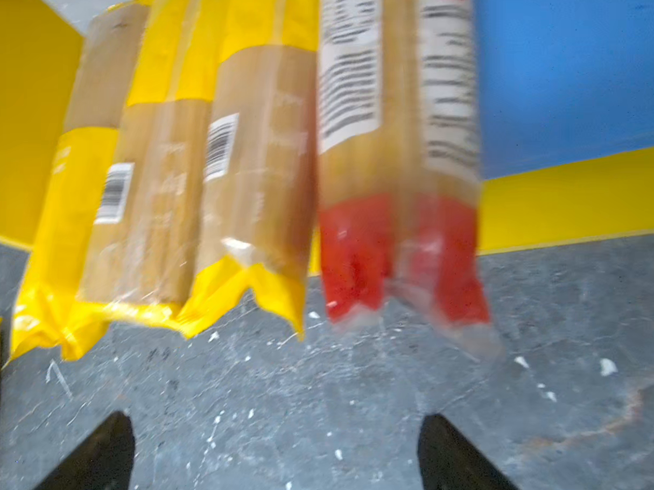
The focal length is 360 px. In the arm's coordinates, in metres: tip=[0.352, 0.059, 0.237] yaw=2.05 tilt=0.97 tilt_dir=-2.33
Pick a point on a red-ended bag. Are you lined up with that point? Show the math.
Red-ended bag: at (398, 123)
Spot straight below the gripper: (398, 406)
Offset right in the image ≈ 0.040 m
Offset up in the image ≈ 0.108 m
Image right, in the arm's axes = (cos(yaw), sin(yaw)) = (cos(2.05), sin(2.05)) = (-0.461, 0.887)
Image up, in the arm's axes = (-sin(yaw), cos(yaw)) = (-0.887, -0.461)
Move = offset right × image right + offset up × image up = 0.040 × (-0.461, 0.887) + 0.108 × (-0.887, -0.461) = (-0.114, -0.014) m
Target = tip + move = (0.352, 0.059) + (-0.114, -0.014) = (0.238, 0.045) m
Length of the move = √((-0.114)² + (-0.014)²) = 0.115 m
Lined up (within 0.02 m)? 0.115 ≥ 0.02, so no
